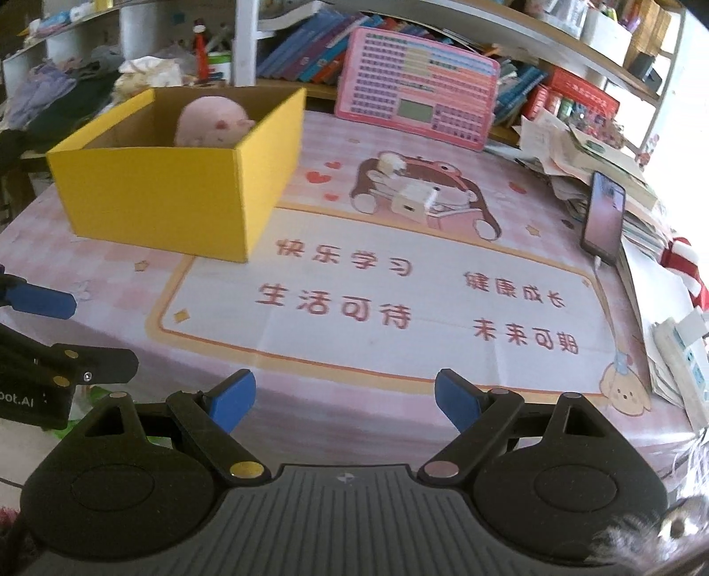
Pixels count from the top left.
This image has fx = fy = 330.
Work out how far the spot at pixel [561, 147] is from the pink desk mat at [399, 310]. Answer in centimeters. A rough figure will do. Return JSON.
=> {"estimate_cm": 51}
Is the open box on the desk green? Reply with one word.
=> No
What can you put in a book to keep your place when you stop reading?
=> A bookmark
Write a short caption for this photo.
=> Robot gripper at a cluttered pink desk
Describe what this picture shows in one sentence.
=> A black gripper with blue tips faces a desk with a pink checked cover printed with Chinese text, where a yellow open box holds a round pink object, with a phone, papers and rows of books around the edges.
Distance to the spot at pixel [303, 25] exceeds distance to the spot at pixel [392, 287] by how much, in centimeters? A rough figure will do. Return JSON.
=> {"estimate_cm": 24}
which one is more distant the pink desk mat at [399, 310] or the books at [321, 60]
Return JSON.
=> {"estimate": "books"}
